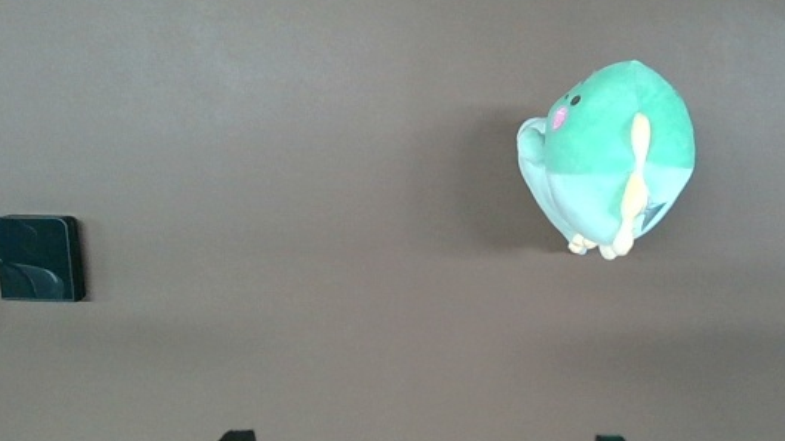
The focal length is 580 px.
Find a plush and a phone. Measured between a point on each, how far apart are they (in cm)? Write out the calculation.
Plush: pixel (609, 162), depth ≈ 37.5 cm
Phone: pixel (37, 258), depth ≈ 54.8 cm
Difference across the image ≈ 51.3 cm
Depth difference = 54.8 − 37.5 = 17.3 cm
Straight-line distance = √(difference across the image² + depth difference²) = √(51.3² + 17.3²) = 54.1 cm
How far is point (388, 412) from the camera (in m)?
0.591
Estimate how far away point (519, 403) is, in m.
0.588
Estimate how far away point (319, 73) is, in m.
0.535
